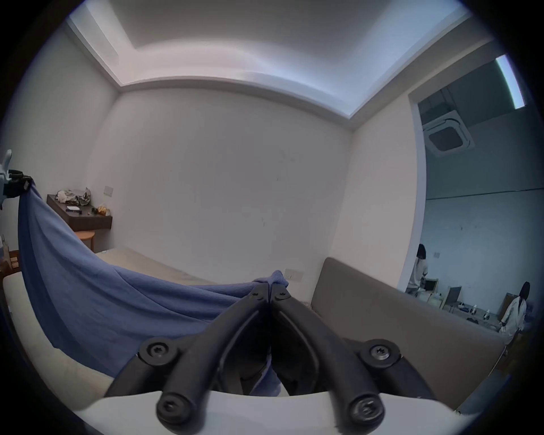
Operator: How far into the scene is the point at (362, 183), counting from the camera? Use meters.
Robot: around 1.20 m
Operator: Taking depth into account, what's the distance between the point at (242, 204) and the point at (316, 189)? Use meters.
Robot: around 0.68 m
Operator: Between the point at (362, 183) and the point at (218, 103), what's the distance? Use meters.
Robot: around 1.58 m
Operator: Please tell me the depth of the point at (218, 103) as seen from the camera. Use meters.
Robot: around 1.31 m
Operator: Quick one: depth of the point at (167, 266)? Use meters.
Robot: around 1.25 m
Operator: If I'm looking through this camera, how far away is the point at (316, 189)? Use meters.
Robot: around 1.44 m
